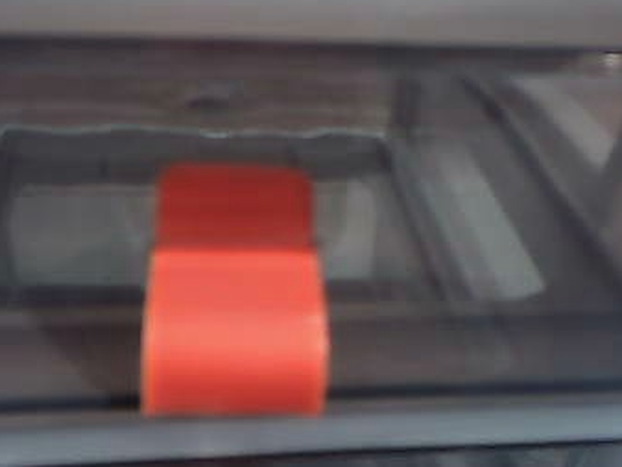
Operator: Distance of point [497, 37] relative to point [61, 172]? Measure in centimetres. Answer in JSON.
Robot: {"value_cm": 4.7}
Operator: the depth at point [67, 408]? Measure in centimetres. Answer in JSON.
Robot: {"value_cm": 10.0}
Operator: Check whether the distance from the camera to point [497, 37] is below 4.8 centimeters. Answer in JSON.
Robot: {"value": false}
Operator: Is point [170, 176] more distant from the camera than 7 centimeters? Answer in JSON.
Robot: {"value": true}
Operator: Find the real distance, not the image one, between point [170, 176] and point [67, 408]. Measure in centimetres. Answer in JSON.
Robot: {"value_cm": 3.2}
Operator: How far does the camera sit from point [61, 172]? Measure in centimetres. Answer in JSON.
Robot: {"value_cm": 9.0}
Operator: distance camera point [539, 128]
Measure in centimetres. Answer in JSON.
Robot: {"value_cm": 9.3}
